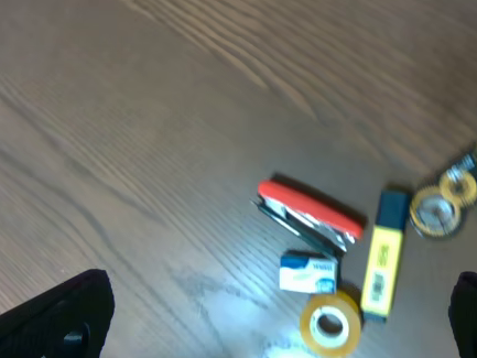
When the gripper slides sideways to push the tape roll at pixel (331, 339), which side of the gripper trails, right or left, from the camera's view?
Left.
Gripper yanks the tape roll sideways, camera view: which way does it go, left or right?
Left.
